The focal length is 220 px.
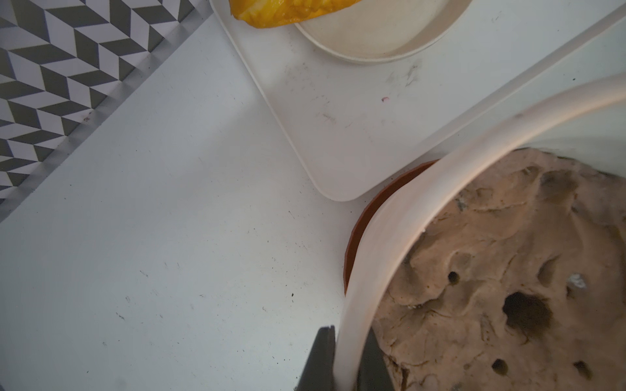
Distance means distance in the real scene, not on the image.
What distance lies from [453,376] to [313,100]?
22.1cm

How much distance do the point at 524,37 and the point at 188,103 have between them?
0.338m

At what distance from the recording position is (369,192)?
0.218 metres

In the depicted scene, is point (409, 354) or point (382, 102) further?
point (382, 102)

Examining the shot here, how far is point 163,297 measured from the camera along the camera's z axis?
25.4cm

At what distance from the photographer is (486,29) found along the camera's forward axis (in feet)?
0.659

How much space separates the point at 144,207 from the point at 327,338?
282 mm

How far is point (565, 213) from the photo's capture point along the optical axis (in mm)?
98

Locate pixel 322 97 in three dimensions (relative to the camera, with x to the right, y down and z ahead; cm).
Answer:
(-0.5, -10.2, 21.7)

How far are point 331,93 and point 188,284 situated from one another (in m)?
0.252

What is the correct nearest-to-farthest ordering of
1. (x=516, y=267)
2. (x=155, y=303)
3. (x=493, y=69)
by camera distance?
(x=516, y=267), (x=493, y=69), (x=155, y=303)

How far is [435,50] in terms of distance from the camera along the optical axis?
0.673ft

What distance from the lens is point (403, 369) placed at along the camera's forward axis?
0.103m

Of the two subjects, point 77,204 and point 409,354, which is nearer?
point 409,354

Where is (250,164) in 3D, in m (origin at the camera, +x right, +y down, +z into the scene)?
(-0.083, -0.042, 0.234)

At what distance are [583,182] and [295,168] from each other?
19.8 cm

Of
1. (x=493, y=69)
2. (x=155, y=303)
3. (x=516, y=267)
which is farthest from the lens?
(x=155, y=303)

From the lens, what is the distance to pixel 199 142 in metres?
0.242

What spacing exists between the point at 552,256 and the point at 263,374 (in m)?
0.274

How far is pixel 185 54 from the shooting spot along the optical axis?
9.51 inches

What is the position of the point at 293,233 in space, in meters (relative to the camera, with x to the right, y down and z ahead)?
(-0.036, 0.027, 0.230)

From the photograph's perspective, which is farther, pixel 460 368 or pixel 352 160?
pixel 352 160

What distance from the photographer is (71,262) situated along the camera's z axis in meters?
0.268
